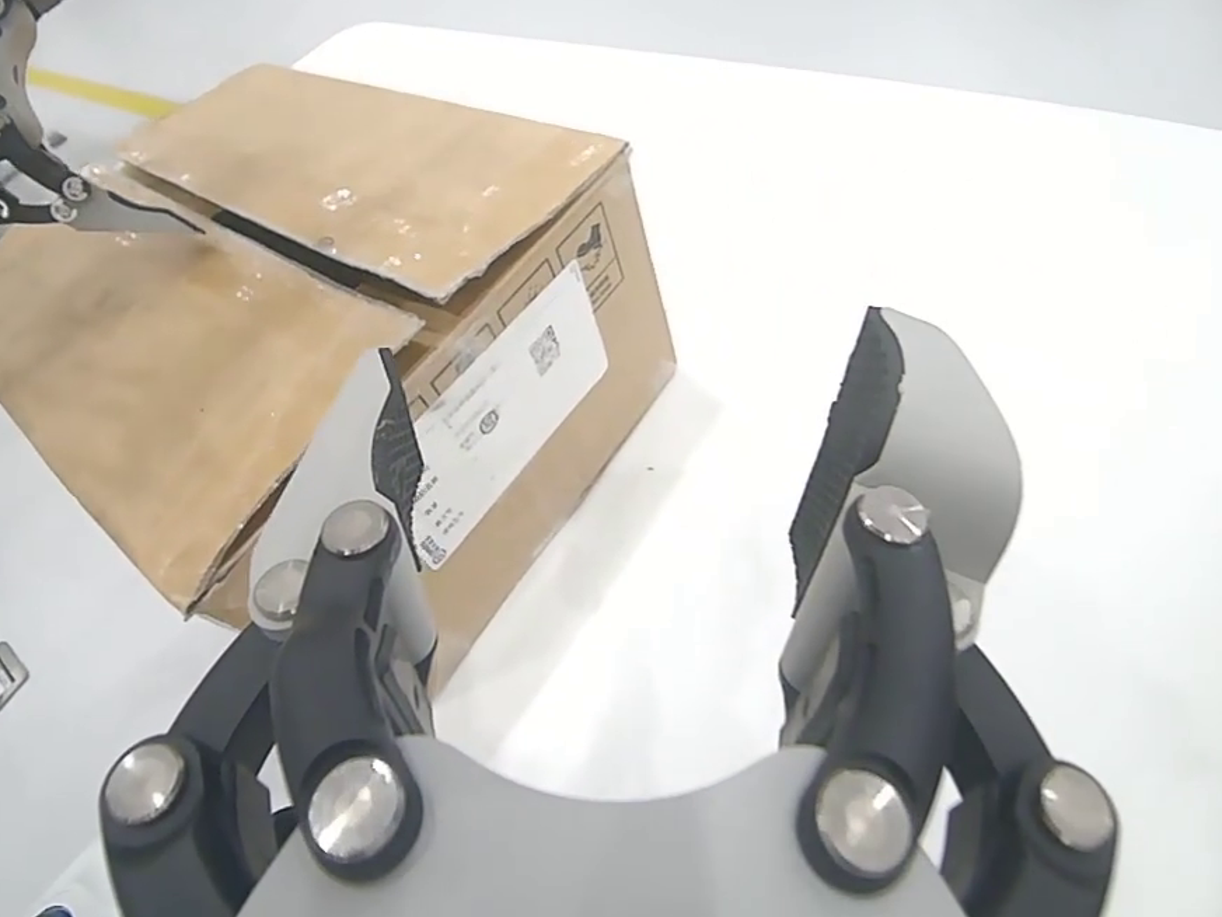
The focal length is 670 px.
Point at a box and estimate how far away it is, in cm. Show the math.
Position in the image: (174, 373)
Opposite edges: (118, 544), (615, 140)
Span in the image = √((615 − 118)² + (544 − 140)²) = 640 px
Real span ≈ 23.9 cm
Depth = focal length × real span ÷ span in the image = 670 × 23.9 ÷ 640 = 25.0 cm
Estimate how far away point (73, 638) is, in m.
1.074
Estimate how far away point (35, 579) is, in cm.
115.8
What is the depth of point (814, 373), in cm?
38.7
